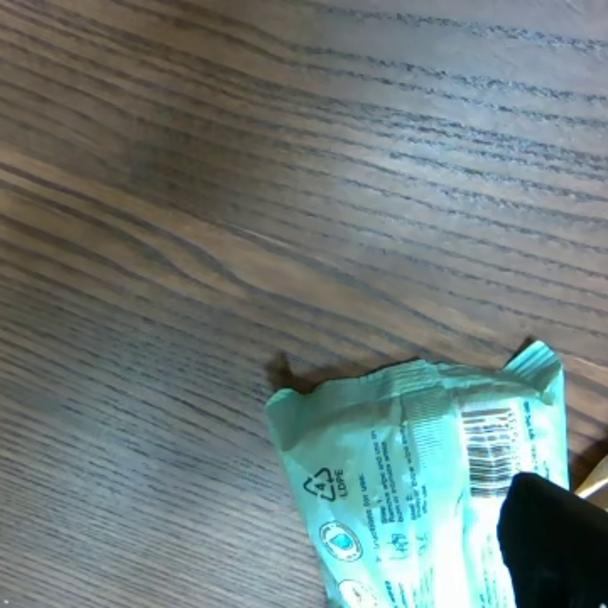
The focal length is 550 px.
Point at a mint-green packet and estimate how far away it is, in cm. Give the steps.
Location: (409, 439)
Edge pixels: (299, 507), (567, 468)
Size in pixels = sqrt((567 - 299)**2 + (507 - 468)**2) = 271 px
Physical size ~ 7.5 cm
Distance from the camera = focal length * physical size / size in pixels = 550 * 7.5 / 271 = 15.2 cm
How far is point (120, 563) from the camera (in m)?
0.195
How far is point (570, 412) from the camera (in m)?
0.162
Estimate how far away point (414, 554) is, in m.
0.149
